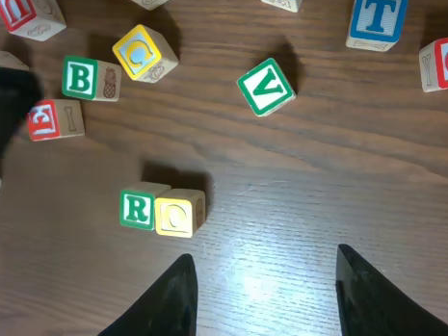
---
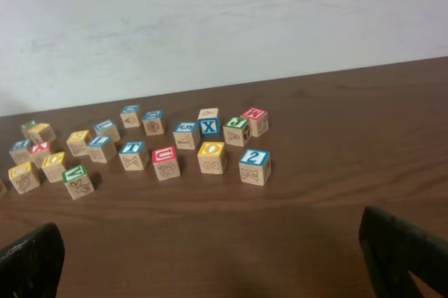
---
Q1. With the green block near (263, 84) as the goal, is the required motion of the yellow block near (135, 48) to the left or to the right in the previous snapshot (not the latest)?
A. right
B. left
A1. A

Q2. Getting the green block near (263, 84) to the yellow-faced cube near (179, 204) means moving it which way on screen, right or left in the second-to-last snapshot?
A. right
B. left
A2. B

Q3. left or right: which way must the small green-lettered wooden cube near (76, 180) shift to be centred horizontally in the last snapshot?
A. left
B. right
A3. B

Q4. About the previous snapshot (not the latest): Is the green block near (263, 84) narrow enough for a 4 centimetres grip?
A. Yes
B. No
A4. A

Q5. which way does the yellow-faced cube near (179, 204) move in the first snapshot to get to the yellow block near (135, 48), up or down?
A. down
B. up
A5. B

